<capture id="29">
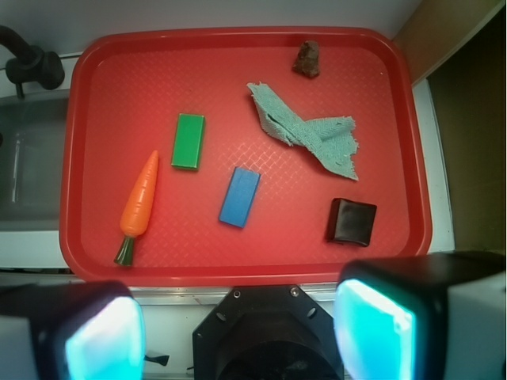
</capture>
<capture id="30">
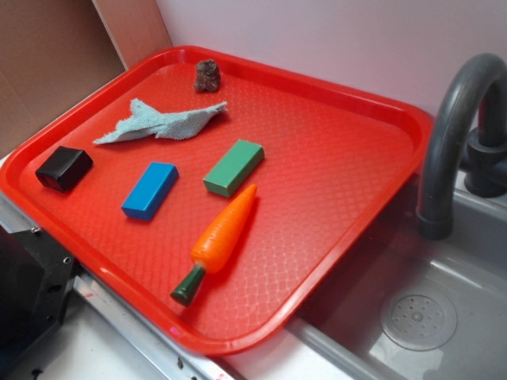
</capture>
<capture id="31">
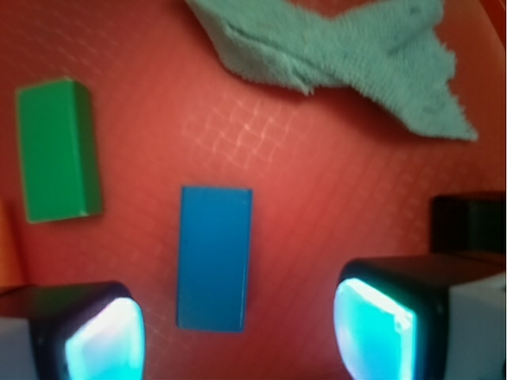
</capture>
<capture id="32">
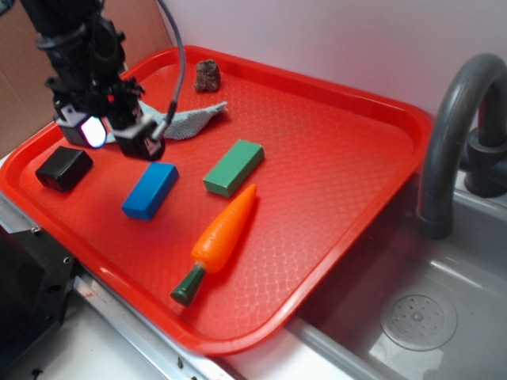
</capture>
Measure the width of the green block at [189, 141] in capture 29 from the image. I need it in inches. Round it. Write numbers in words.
one inch

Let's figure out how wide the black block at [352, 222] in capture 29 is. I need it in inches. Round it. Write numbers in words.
two inches

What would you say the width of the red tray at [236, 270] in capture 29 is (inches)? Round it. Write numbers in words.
sixteen inches

